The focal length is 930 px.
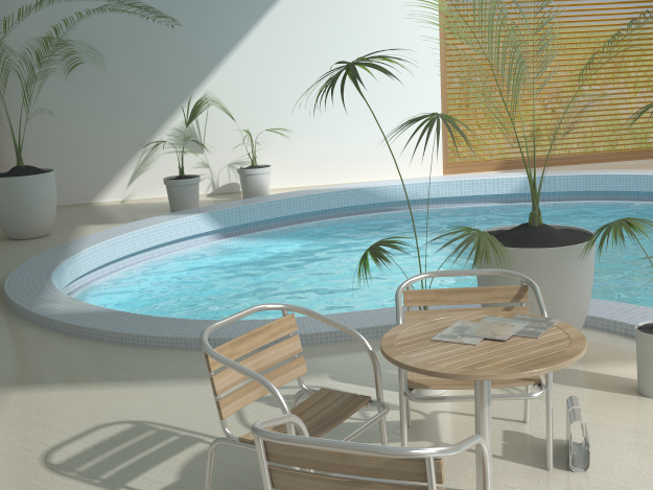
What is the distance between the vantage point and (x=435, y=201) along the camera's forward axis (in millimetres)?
11277

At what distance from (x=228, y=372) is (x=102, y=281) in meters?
5.34

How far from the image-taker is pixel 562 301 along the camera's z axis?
488cm

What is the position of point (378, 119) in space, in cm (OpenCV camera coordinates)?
(66, -157, 1166)

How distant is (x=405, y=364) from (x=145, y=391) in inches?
91.6

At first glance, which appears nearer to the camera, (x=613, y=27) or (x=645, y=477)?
(x=645, y=477)

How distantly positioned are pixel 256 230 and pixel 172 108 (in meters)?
1.99

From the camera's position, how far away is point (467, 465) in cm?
382

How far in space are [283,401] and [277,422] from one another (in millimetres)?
414

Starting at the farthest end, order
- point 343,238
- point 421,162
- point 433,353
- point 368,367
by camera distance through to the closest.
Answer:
point 421,162
point 343,238
point 368,367
point 433,353

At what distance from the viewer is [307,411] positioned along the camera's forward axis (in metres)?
3.58

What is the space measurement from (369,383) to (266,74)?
716 cm

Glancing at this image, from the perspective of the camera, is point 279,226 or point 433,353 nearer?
point 433,353

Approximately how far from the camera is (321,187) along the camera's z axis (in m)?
11.1

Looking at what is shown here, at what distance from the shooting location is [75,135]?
11.1 metres

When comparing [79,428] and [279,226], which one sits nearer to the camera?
[79,428]

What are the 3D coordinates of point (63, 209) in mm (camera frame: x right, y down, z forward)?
(-3111, -417, 11080)

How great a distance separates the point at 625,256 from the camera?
326 inches

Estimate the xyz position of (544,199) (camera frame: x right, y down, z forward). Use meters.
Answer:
(2.66, -0.56, 11.25)

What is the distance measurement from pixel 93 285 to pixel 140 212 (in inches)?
90.7

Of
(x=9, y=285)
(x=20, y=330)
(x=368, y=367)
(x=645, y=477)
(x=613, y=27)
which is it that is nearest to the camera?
(x=645, y=477)

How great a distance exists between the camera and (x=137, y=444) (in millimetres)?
4239

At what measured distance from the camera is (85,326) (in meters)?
5.90
